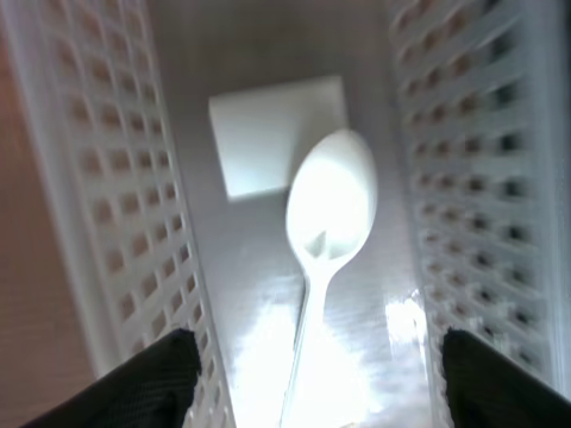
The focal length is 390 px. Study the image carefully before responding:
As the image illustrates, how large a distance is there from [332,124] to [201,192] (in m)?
0.068

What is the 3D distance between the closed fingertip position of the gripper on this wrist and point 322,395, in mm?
119

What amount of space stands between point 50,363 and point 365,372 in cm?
15.3

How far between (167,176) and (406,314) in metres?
0.134

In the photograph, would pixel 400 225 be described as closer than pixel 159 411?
No

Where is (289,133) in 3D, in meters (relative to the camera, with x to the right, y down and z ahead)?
(0.002, -0.037, 0.179)

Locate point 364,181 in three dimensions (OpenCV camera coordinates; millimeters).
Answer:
(37, -15, 176)

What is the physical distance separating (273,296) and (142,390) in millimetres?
118

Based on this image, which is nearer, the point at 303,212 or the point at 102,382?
the point at 102,382

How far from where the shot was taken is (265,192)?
7.18 inches

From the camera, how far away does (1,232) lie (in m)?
0.181

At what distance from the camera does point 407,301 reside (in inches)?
7.58

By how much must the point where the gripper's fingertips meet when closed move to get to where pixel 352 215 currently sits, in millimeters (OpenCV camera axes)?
(25, -33, 83)

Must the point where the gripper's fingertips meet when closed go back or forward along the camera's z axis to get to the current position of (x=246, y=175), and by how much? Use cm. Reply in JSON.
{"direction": "forward", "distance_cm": 8.6}

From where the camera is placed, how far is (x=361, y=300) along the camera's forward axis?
192 mm

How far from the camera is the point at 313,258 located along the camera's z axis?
0.593 ft

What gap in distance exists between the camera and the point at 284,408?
0.647 ft

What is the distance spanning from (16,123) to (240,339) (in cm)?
13.9

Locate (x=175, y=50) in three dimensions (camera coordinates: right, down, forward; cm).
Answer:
(-4.8, -7.1, 17.2)

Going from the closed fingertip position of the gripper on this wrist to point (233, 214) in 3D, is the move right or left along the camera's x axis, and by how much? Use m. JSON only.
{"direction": "left", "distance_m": 0.030}

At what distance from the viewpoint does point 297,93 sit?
176 millimetres

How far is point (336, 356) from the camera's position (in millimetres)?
195

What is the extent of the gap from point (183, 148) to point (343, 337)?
12.0cm

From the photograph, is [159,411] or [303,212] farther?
[303,212]

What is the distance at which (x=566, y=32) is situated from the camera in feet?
0.570
